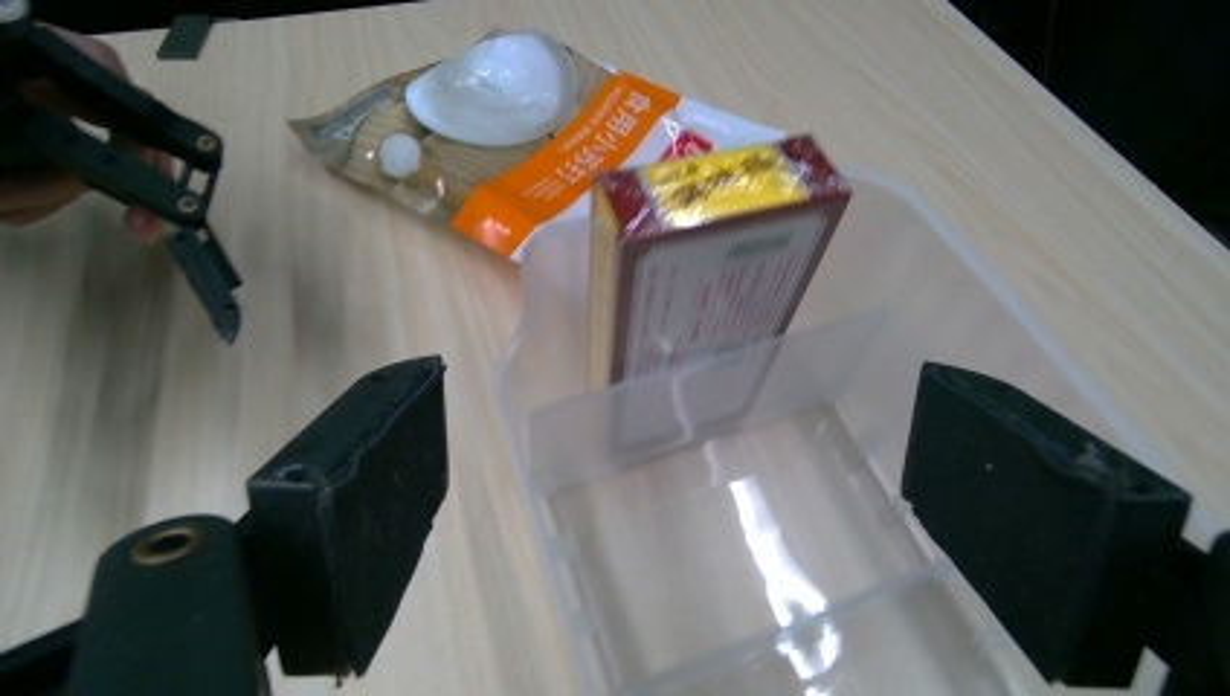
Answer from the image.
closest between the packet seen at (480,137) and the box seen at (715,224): box
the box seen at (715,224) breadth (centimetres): 6
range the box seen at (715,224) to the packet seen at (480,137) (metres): 0.20
